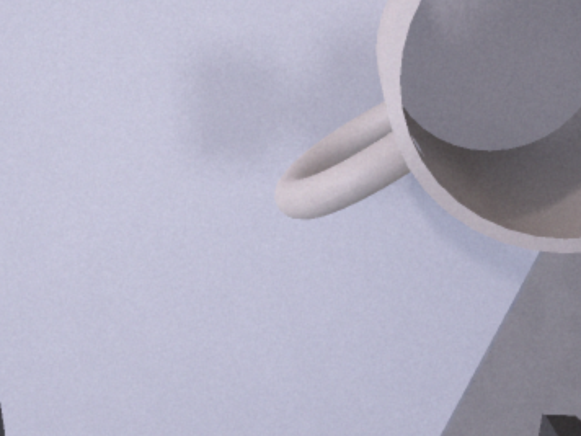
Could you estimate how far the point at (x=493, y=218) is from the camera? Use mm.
Maybe 157 mm.

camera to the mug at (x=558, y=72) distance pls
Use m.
Estimated at 0.228 m.

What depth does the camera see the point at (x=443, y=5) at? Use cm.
That's 22.6 cm.

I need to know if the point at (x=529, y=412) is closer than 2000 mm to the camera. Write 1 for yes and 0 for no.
1

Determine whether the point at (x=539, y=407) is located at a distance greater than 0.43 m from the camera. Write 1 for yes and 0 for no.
1

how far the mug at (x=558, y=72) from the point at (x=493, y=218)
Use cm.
~9.3 cm

